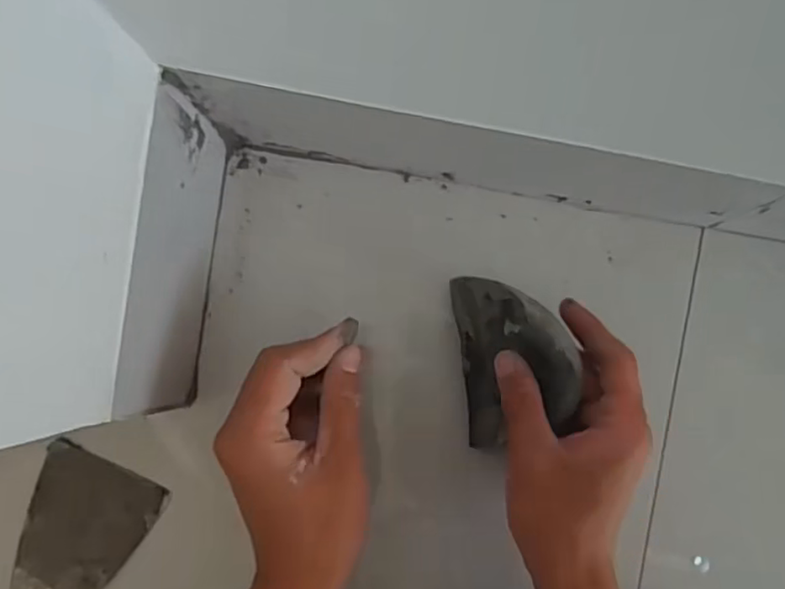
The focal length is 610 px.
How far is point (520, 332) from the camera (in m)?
0.338
